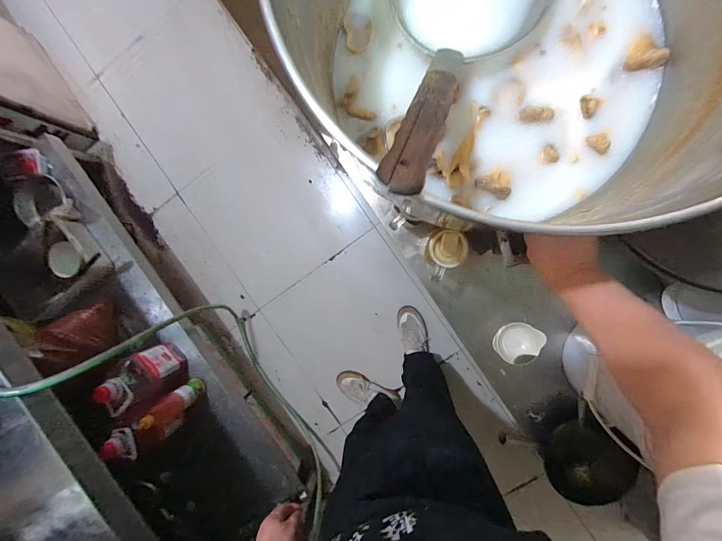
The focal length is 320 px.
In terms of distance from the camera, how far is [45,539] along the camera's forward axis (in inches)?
25.59

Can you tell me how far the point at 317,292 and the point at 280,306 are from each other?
0.560ft

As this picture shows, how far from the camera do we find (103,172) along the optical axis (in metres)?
1.365

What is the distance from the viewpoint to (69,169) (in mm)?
1088

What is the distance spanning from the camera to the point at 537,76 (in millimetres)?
485

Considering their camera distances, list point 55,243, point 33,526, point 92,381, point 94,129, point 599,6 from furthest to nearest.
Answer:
point 94,129 → point 55,243 → point 92,381 → point 33,526 → point 599,6

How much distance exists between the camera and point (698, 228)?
0.581m

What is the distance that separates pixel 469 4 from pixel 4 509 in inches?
51.73

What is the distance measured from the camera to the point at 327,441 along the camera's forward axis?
1344 millimetres

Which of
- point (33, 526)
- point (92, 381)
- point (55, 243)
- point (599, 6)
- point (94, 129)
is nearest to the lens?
point (599, 6)

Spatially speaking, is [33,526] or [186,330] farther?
[186,330]

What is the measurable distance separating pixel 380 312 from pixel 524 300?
60.8 cm

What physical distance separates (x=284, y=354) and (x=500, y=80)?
48.34 inches

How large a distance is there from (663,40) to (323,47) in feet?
1.563

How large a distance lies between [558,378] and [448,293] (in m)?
0.370

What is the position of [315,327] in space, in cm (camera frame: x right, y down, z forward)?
(-19.7, 24.4, 137.7)

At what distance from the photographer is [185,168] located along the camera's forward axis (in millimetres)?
1344

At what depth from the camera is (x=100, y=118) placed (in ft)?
4.507

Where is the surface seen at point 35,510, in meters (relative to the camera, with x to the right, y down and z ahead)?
(-0.650, 0.480, 0.643)

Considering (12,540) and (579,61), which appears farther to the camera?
(12,540)

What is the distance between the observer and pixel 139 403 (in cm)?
93.6

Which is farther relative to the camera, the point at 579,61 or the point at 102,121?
the point at 102,121

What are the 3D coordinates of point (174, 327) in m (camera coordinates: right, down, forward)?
(-0.614, 0.191, 1.063)
